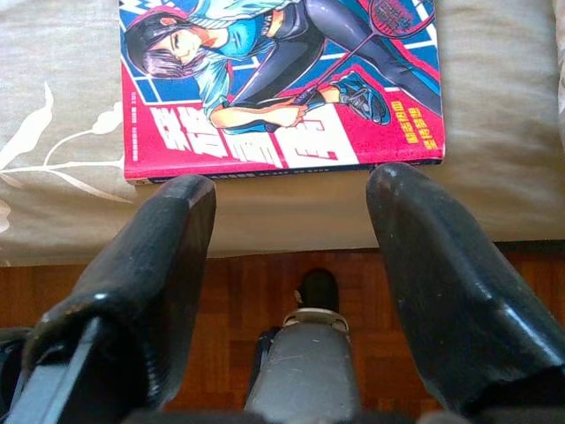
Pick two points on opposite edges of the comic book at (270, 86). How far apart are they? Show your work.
Real size ≈ 20.9 cm
Opposite edges: (122, 92), (439, 81)
Size in the image = √((439 − 122)² + (92 − 81)²) = 317 px
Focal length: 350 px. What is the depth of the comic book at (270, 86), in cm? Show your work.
Depth = focal length × real size / size in the image = 350 × 20.9 / 317 = 23.1 cm
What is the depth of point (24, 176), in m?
0.262
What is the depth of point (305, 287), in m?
0.661
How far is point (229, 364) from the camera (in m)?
0.715
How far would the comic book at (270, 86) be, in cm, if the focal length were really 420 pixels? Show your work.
Depth = focal length × real size / size in the image = 420 × 20.9 / 317 = 27.7 cm
